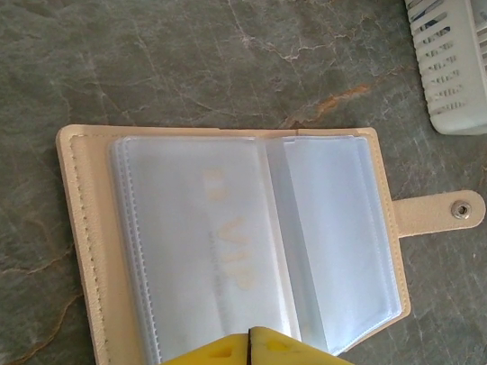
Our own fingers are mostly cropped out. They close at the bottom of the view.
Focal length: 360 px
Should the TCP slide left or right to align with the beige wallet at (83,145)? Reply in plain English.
With the gripper as reference, the beige wallet at (83,145) sits to the left.
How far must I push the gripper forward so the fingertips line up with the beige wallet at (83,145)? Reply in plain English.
Depth-wise, along the approach, the beige wallet at (83,145) lies in front of the fingers by 3.2 centimeters.
